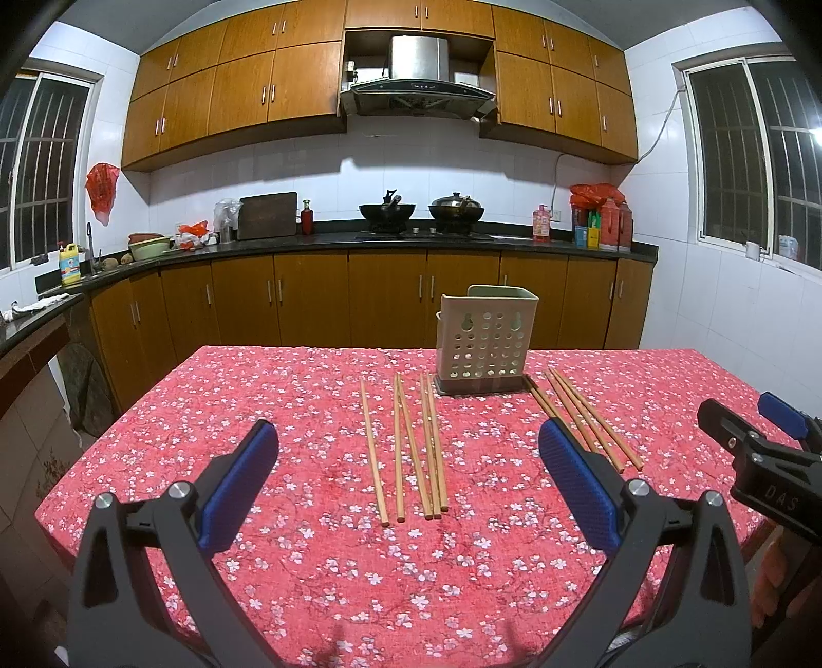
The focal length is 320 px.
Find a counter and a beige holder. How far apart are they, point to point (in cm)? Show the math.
Counter: pixel (309, 566), depth ~ 18.7 cm
Beige holder: pixel (483, 342), depth ~ 42.0 cm
Gap across the image ~ 24.5 cm
Depth gap = 42.0 - 18.7 = 23.3 cm
Distance = sqrt(gap across the image**2 + depth gap**2) = sqrt(24.5**2 + 23.3**2) = 33.8 cm
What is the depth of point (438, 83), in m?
1.289
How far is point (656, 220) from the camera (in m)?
1.534
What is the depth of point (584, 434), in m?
0.341
